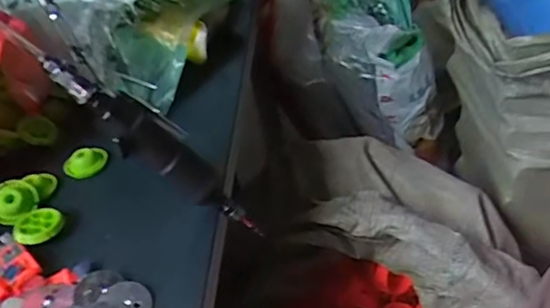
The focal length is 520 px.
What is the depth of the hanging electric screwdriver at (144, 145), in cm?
49.3
